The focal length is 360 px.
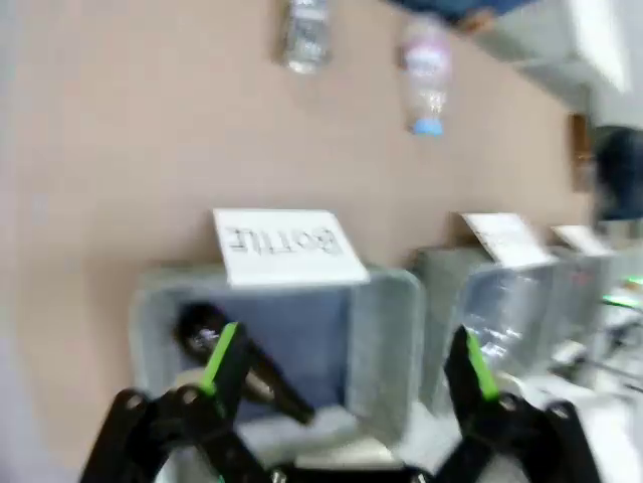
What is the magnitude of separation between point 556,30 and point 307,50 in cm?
279.6

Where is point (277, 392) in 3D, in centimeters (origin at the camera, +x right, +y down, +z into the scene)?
(-4.7, 15.8, 37.1)

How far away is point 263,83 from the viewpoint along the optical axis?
14.50 inches

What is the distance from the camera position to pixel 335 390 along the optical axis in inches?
18.31

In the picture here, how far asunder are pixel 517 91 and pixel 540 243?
317 millimetres

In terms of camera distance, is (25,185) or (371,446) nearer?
(25,185)

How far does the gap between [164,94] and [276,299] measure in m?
0.25

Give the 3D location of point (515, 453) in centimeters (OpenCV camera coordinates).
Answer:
(5.6, 6.0, 8.3)

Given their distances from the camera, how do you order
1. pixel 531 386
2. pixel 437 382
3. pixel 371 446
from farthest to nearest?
pixel 531 386
pixel 437 382
pixel 371 446

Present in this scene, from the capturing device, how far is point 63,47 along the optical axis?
0.26 metres

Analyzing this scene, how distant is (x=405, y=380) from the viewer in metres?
0.40

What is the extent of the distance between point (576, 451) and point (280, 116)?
0.39 metres

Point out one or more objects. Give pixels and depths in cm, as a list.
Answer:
- BOTTLE basket [387,333]: 43.7 cm

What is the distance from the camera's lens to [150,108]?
0.32m

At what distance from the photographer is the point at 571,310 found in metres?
0.78

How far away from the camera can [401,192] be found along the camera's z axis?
0.48m

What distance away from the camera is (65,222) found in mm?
292
